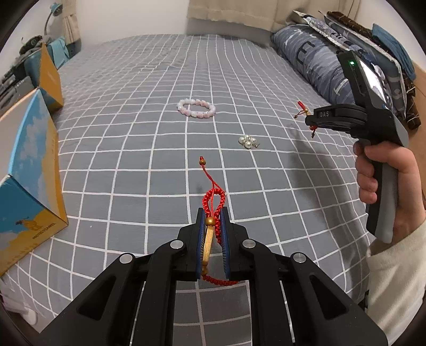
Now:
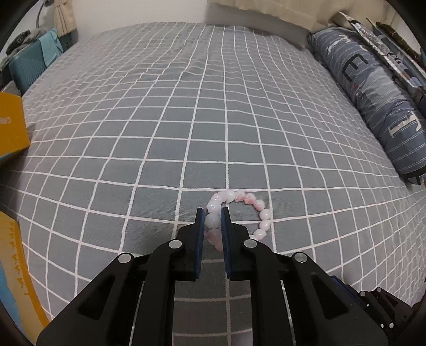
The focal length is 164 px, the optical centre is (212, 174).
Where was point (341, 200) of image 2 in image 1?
[266, 112]
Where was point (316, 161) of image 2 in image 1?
[249, 98]
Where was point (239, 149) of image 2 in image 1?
[198, 92]
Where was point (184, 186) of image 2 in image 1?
[168, 102]
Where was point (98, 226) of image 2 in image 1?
[122, 117]
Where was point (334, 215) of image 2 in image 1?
[258, 116]
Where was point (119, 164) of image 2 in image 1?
[135, 99]
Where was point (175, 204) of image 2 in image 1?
[163, 107]
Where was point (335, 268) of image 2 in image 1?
[262, 136]
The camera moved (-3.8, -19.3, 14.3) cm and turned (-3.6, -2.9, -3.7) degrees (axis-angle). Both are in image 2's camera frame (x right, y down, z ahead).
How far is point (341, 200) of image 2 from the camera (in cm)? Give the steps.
Same point in image 1: (266, 112)
Lens distortion: too large to triangulate
Depth ≈ 18.5 cm
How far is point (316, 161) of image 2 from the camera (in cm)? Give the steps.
Same point in image 1: (249, 98)
Lens distortion: too large to triangulate
Depth ≈ 22.2 cm
